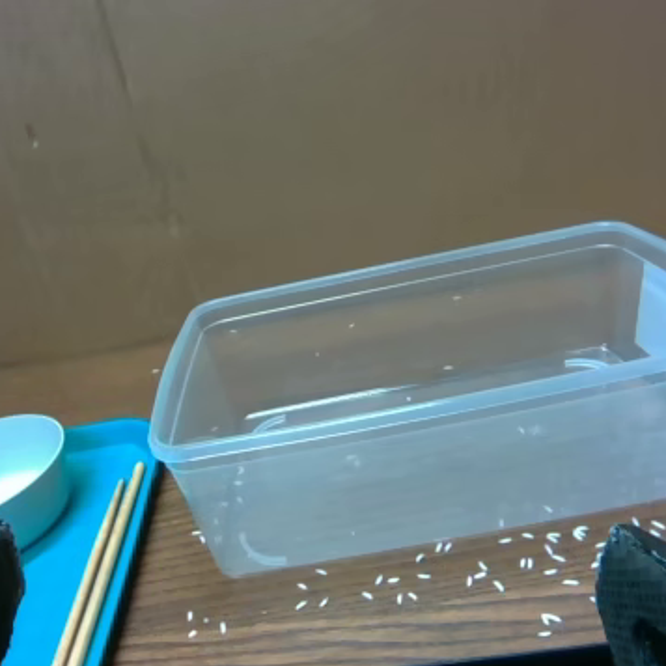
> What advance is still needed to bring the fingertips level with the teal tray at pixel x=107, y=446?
0.326 m.
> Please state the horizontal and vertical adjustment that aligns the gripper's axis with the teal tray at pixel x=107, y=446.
Left: 0.160 m / down: 0.210 m.
